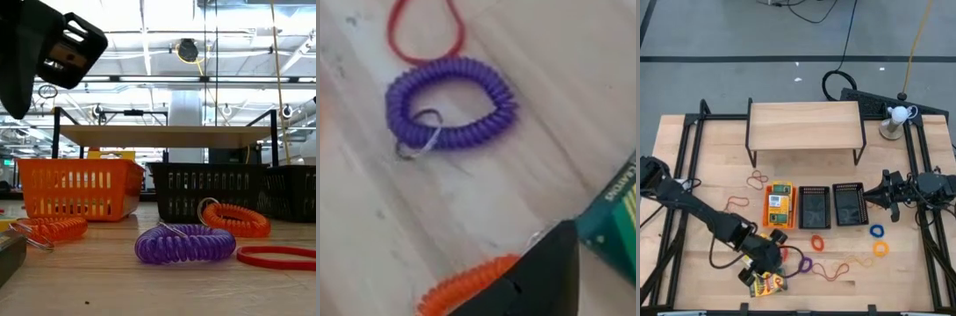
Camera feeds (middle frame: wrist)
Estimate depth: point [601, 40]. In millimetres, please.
Estimated at 192 millimetres.
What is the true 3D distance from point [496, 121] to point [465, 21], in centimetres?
Around 5.7 centimetres.
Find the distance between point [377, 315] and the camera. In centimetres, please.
Maybe 18.2 centimetres.
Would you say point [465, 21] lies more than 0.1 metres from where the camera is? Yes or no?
yes
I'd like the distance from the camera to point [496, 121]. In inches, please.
7.3 inches from the camera.
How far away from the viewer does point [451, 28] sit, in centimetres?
21.1 centimetres from the camera.
